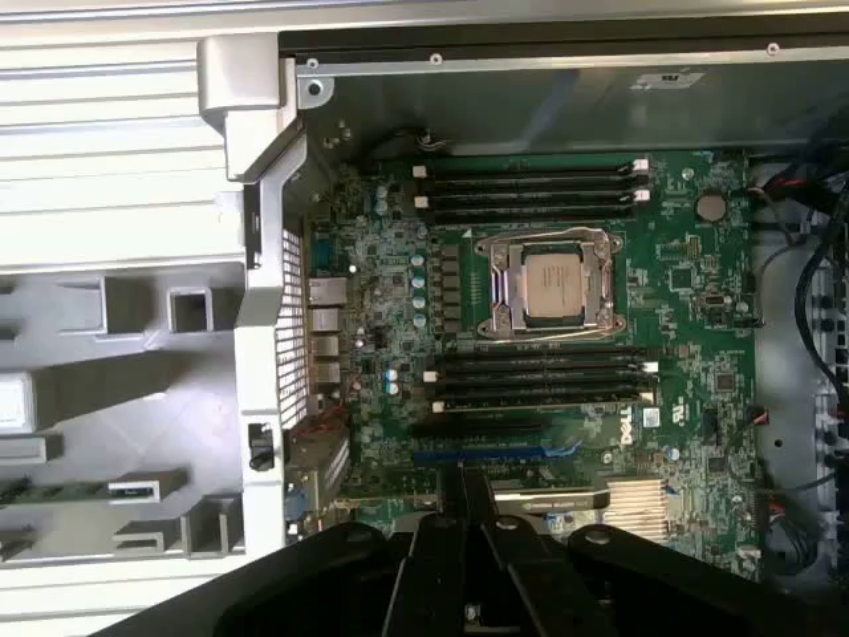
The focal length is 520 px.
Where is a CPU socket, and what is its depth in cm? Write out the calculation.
Location: (552, 275)
Edges: (491, 286), (613, 282)
Size in pixels = sqrt((613 - 491)^2 + (286 - 282)^2) = 122 px
True size: about 8.3 cm
Depth = focal length * true size / size in pixels = 520 * 8.3 / 122 = 35.4 cm
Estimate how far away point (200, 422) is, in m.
0.379
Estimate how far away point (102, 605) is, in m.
0.385
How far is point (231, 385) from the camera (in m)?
0.379
